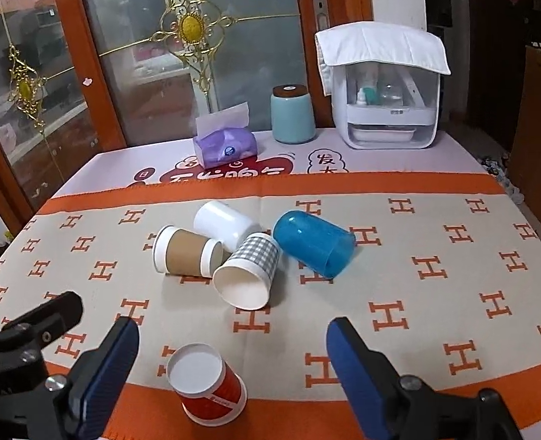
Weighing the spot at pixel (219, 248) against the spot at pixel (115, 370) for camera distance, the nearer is the spot at pixel (115, 370).
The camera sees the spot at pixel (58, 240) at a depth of 53.8 centimeters.
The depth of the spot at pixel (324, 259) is 38.1 centimeters.
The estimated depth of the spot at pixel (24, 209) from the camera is 111.4 centimeters.
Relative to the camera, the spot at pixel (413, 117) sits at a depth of 63.4 centimeters.
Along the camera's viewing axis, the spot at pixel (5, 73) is 75.4 centimeters out.
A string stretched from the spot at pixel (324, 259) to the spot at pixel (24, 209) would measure 144.8 centimeters.
